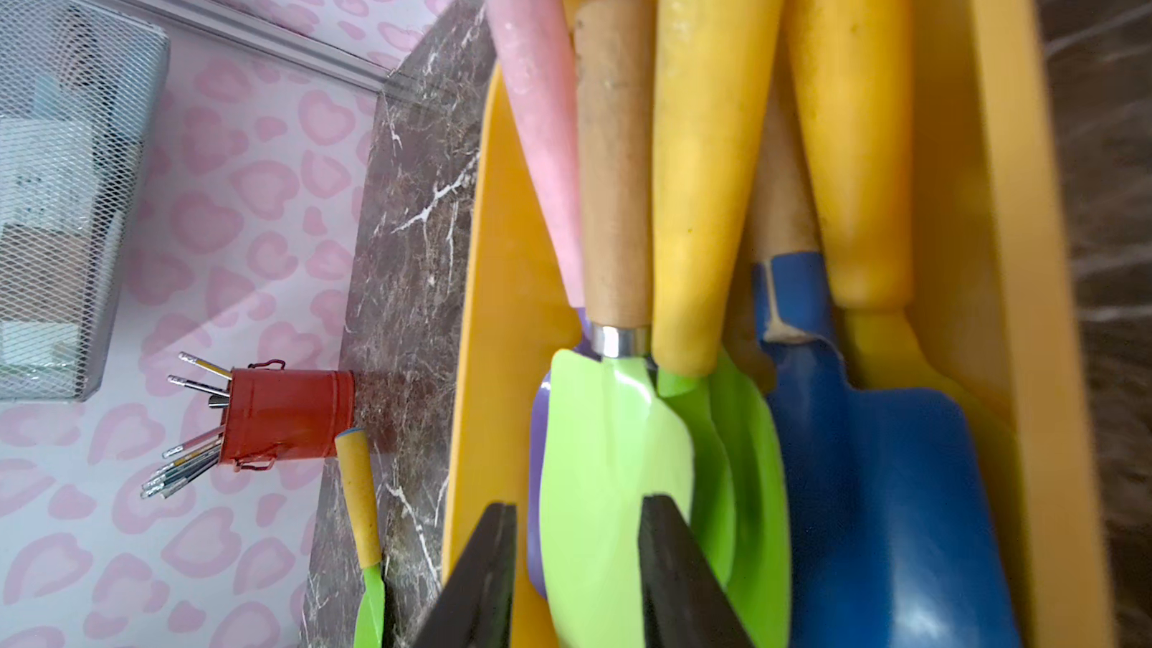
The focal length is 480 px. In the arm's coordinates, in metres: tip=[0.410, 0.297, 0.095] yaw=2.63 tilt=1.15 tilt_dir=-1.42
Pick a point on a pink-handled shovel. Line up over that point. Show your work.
Pink-handled shovel: at (540, 122)
Where the gripper would land: (701, 513)
Error right in the picture ≈ -0.028 m
Error up in the picture ≈ 0.106 m
Picture right, in the arm's axes = (cos(yaw), sin(yaw)) = (cos(2.63), sin(2.63)) = (-0.872, 0.490)
Picture up, in the arm's axes = (-sin(yaw), cos(yaw)) = (-0.490, -0.872)
Move = error right × picture right + error up × picture up = -0.028 × (-0.872, 0.490) + 0.106 × (-0.490, -0.872) = (-0.028, -0.106) m
Target = tip + move = (0.410, 0.297) + (-0.028, -0.106) = (0.382, 0.191) m
Length of the move = √((-0.028)² + (-0.106)²) = 0.110 m
Already lined up (within 0.02 m)? 0.110 ≥ 0.02, so no
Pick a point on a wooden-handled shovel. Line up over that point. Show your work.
Wooden-handled shovel: at (615, 442)
Where the gripper would land: (701, 513)
Error right in the picture ≈ -0.028 m
Error up in the picture ≈ 0.014 m
Picture right, in the arm's axes = (cos(yaw), sin(yaw)) = (cos(2.63), sin(2.63)) = (-0.872, 0.490)
Picture up, in the arm's axes = (-sin(yaw), cos(yaw)) = (-0.490, -0.872)
Move = error right × picture right + error up × picture up = -0.028 × (-0.872, 0.490) + 0.014 × (-0.490, -0.872) = (0.018, -0.026) m
Target = tip + move = (0.410, 0.297) + (0.018, -0.026) = (0.428, 0.271) m
Length of the move = √(0.018² + (-0.026)²) = 0.032 m
Already lined up (within 0.02 m)? 0.032 ≥ 0.02, so no
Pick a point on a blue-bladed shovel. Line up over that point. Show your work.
Blue-bladed shovel: at (875, 494)
Where the gripper would land: (701, 513)
Error right in the picture ≈ 0.032 m
Error up in the picture ≈ 0.006 m
Picture right, in the arm's axes = (cos(yaw), sin(yaw)) = (cos(2.63), sin(2.63)) = (-0.872, 0.490)
Picture up, in the arm's axes = (-sin(yaw), cos(yaw)) = (-0.490, -0.872)
Move = error right × picture right + error up × picture up = 0.032 × (-0.872, 0.490) + 0.006 × (-0.490, -0.872) = (-0.031, 0.010) m
Target = tip + move = (0.410, 0.297) + (-0.031, 0.010) = (0.379, 0.307) m
Length of the move = √((-0.031)² + 0.010²) = 0.033 m
Already lined up (within 0.02 m)? 0.033 ≥ 0.02, so no
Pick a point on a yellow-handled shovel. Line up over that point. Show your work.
Yellow-handled shovel: at (719, 122)
Where the gripper would land: (701, 513)
Error right in the picture ≈ 0.035 m
Error up in the picture ≈ 0.073 m
Picture right, in the arm's axes = (cos(yaw), sin(yaw)) = (cos(2.63), sin(2.63)) = (-0.872, 0.490)
Picture up, in the arm's axes = (-sin(yaw), cos(yaw)) = (-0.490, -0.872)
Move = error right × picture right + error up × picture up = 0.035 × (-0.872, 0.490) + 0.073 × (-0.490, -0.872) = (-0.066, -0.047) m
Target = tip + move = (0.410, 0.297) + (-0.066, -0.047) = (0.344, 0.250) m
Length of the move = √((-0.066)² + (-0.047)²) = 0.081 m
Already lined up (within 0.02 m)? 0.081 ≥ 0.02, so no
